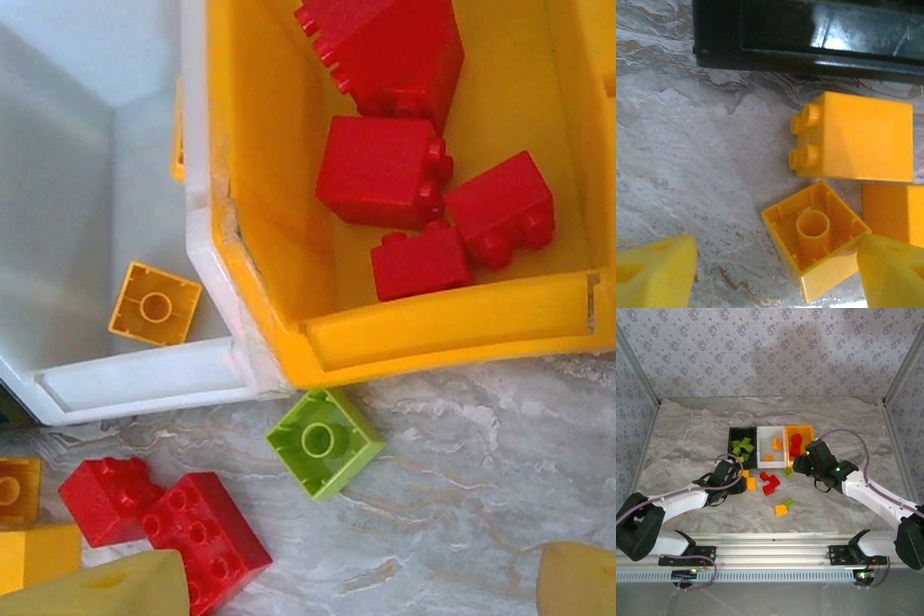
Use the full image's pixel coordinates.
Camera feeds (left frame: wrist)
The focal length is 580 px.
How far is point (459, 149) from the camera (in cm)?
23.3
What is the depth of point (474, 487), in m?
0.213
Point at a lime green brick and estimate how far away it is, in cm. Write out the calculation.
Location: (323, 440)
Edges: (291, 471), (359, 408)
Span in pixels = sqrt((359 - 291)**2 + (471 - 408)**2) = 93 px
Physical span ~ 3.5 cm
Distance = focal length * physical span / span in pixels = 580 * 3.5 / 93 = 21.8 cm
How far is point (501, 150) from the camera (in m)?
0.227
